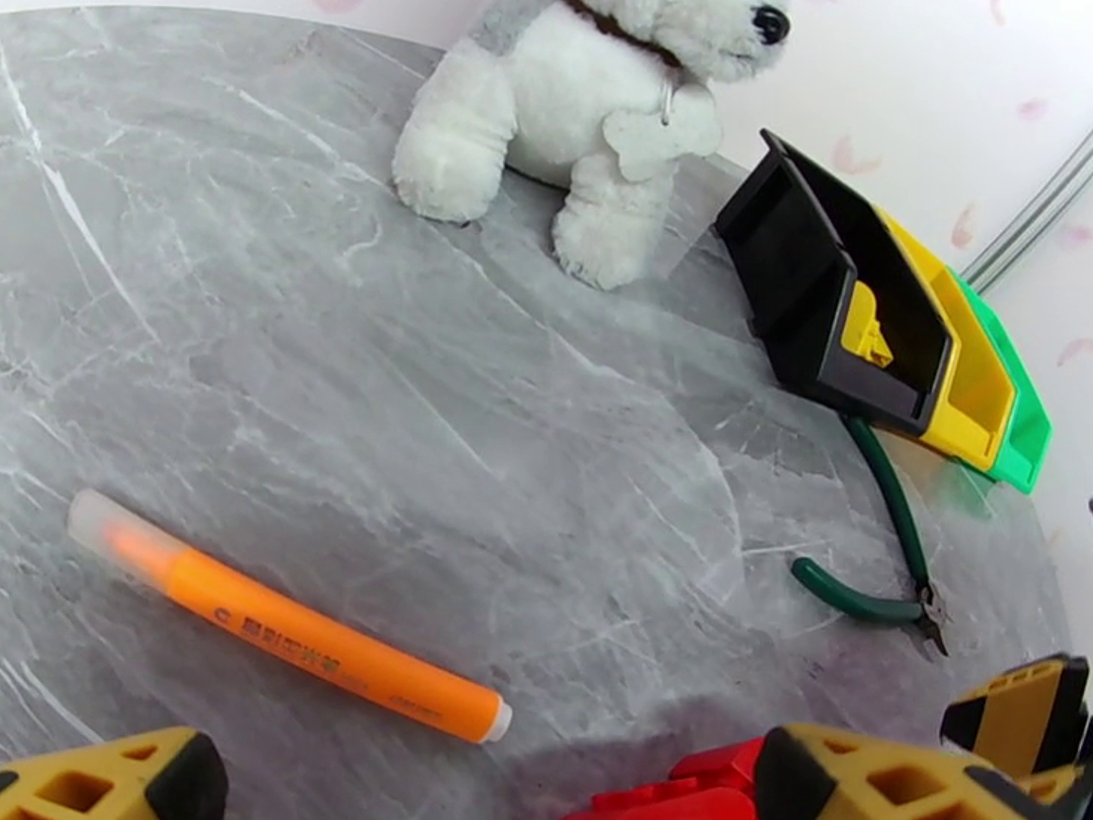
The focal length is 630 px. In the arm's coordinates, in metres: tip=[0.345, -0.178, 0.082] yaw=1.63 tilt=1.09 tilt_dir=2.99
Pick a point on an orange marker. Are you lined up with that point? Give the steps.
Orange marker: pixel (405, 684)
Spot straight below the gripper: (390, 784)
Offset right in the picture ≈ 0.000 m
Offset up in the picture ≈ 0.027 m
Picture right, in the arm's axes = (cos(yaw), sin(yaw)) = (cos(1.63), sin(1.63)) = (-0.059, 0.998)
Picture up, in the arm's axes = (-sin(yaw), cos(yaw)) = (-0.998, -0.059)
Move = offset right × picture right + offset up × picture up = 0.000 × (-0.059, 0.998) + 0.027 × (-0.998, -0.059) = (-0.027, -0.002) m
Goal = tip + move = (0.345, -0.178) + (-0.027, -0.002) = (0.318, -0.180) m
Distance to move = √((-0.027)² + (-0.002)²) = 0.027 m
Lined up (within 0.02 m)? 0.027 ≥ 0.02, so no
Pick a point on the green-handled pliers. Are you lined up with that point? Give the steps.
Green-handled pliers: pixel (923, 611)
Spot straight below the gripper: (390, 784)
Offset right in the picture ≈ 0.276 m
Offset up in the picture ≈ 0.069 m
Picture right, in the arm's axes = (cos(yaw), sin(yaw)) = (cos(1.63), sin(1.63)) = (-0.059, 0.998)
Picture up, in the arm's axes = (-sin(yaw), cos(yaw)) = (-0.998, -0.059)
Move = offset right × picture right + offset up × picture up = 0.276 × (-0.059, 0.998) + 0.069 × (-0.998, -0.059) = (-0.085, 0.271) m
Goal = tip + move = (0.345, -0.178) + (-0.085, 0.271) = (0.260, 0.093) m
Distance to move = √((-0.085)² + 0.271²) = 0.284 m
Lined up (within 0.02 m)? 0.284 ≥ 0.02, so no
